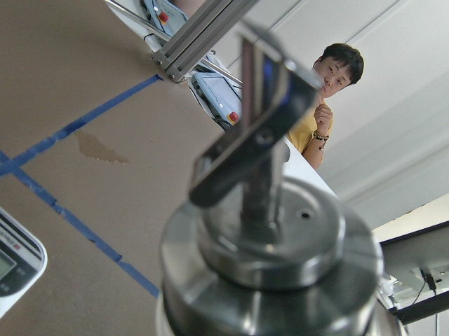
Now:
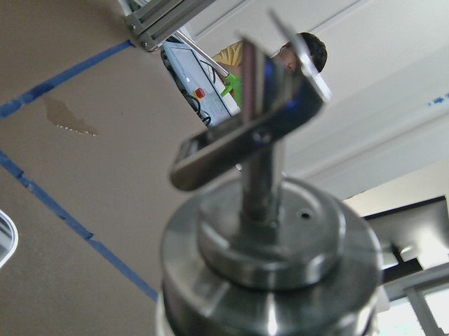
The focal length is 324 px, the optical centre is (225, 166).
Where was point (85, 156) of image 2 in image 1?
[115, 183]
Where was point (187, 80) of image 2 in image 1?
[220, 105]
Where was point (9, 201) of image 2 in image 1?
[43, 227]
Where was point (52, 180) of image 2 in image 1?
[83, 206]
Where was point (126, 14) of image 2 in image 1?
[154, 52]
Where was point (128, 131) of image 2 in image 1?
[157, 158]
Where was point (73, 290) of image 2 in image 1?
[101, 310]
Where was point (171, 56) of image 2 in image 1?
[203, 85]
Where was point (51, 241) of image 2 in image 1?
[81, 263]
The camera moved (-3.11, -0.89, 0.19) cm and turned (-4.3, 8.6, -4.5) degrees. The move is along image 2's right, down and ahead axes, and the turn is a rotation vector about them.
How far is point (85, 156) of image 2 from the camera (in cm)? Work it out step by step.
In image 1: (115, 183)
Lens distortion: small
With the camera's turn undone = (115, 183) rotated by (4.3, -8.6, 4.5) degrees = (57, 148)
Shift in x = 57 − 85 = -28 px
Pixels from centre = 57 − 225 = -168 px
Depth = (focal length × move right − pixels from centre × move ahead) / shift = (324 × (-3.11) − (-168) × 0.19) / (-28) = (-1007.64 − (-31.92)) / (-28) = -975.72 / (-28) = 34.8 cm
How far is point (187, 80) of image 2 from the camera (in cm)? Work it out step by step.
In image 1: (220, 105)
Lens distortion: small
With the camera's turn undone = (220, 105) rotated by (4.3, -8.6, 4.5) degrees = (176, 76)
Shift in x = 176 − 187 = -11 px
Pixels from centre = 176 − 225 = -49 px
Depth = (focal length × move right − pixels from centre × move ahead) / shift = (324 × (-3.11) − (-49) × 0.19) / (-11) = (-1007.64 − (-9.31)) / (-11) = -998.33 / (-11) = 90.8 cm
